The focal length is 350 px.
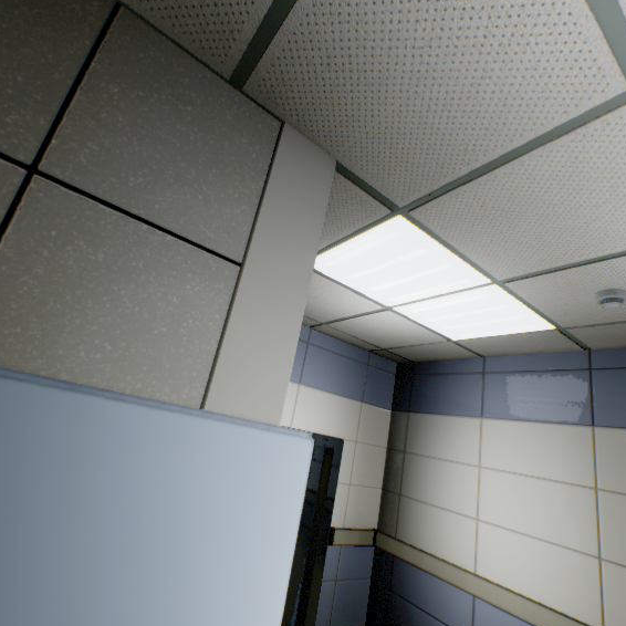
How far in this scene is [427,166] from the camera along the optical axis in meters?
1.60

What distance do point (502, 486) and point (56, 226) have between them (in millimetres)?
4022

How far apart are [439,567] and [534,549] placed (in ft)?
3.26

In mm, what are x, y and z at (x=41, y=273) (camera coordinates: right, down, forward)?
(-742, -107, 973)

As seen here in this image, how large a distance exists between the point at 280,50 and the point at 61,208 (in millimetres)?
894

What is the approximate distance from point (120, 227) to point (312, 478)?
3761 millimetres

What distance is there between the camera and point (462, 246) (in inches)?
83.3

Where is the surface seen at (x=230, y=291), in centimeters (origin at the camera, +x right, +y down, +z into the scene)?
(-30, -8, 129)

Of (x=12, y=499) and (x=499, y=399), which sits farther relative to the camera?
(x=499, y=399)

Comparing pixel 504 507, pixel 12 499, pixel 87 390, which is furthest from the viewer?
pixel 504 507

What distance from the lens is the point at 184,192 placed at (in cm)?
125

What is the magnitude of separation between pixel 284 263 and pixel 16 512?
1047 mm

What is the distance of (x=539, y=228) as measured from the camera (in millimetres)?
1841

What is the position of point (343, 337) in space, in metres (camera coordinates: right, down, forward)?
(0.38, 0.31, 4.40)

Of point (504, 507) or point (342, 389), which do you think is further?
point (342, 389)

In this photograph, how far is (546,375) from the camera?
11.3 feet

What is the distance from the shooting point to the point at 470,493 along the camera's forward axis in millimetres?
3627

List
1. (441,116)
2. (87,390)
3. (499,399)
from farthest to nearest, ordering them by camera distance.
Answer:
(499,399) → (441,116) → (87,390)

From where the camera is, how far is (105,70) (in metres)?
1.16

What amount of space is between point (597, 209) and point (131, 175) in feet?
6.45

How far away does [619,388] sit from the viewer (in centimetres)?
296

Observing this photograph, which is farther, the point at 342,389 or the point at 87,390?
the point at 342,389

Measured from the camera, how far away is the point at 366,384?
468 cm
